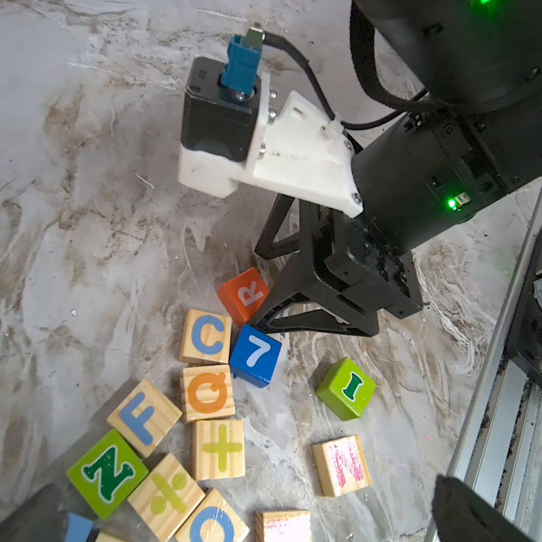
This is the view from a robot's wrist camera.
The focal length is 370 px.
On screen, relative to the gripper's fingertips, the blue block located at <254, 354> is higher.
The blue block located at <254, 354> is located 5.8 in from the end effector's fingertips.
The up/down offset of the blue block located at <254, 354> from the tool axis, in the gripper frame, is 2.2 in down.
